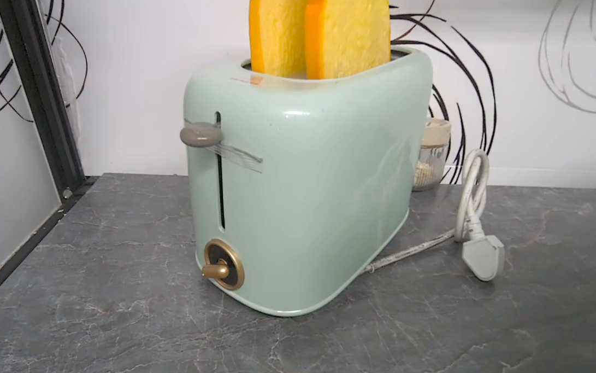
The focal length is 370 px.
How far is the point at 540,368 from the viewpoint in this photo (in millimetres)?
267

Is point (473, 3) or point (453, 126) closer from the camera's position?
point (473, 3)

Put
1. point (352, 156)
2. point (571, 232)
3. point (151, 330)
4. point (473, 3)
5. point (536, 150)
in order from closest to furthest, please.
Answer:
1. point (352, 156)
2. point (151, 330)
3. point (571, 232)
4. point (473, 3)
5. point (536, 150)

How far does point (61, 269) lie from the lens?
31.8cm

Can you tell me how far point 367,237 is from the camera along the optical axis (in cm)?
30.4

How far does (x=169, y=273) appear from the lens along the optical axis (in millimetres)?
322

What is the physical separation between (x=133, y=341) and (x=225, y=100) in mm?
180

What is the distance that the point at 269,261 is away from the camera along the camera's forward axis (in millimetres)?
248

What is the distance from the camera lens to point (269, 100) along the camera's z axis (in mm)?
217

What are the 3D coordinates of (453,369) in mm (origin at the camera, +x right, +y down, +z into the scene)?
(107, 121, 260)

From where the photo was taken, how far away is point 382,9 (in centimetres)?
31.2

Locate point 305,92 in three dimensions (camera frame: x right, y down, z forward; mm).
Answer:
(3, -52, 225)

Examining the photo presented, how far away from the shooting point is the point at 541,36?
1.574ft

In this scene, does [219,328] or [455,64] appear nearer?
[219,328]

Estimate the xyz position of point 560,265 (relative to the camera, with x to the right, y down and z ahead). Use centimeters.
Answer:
(24.5, 7.1, 36.8)

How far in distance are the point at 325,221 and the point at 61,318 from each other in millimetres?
222

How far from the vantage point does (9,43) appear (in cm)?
41.0

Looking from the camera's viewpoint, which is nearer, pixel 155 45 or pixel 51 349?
pixel 51 349

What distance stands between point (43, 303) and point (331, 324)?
0.24m

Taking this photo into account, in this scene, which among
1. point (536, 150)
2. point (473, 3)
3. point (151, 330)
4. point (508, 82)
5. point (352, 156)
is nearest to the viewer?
point (352, 156)

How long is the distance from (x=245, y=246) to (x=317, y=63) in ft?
0.42

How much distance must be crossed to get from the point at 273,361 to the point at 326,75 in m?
0.19

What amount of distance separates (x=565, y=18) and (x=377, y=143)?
0.36 meters
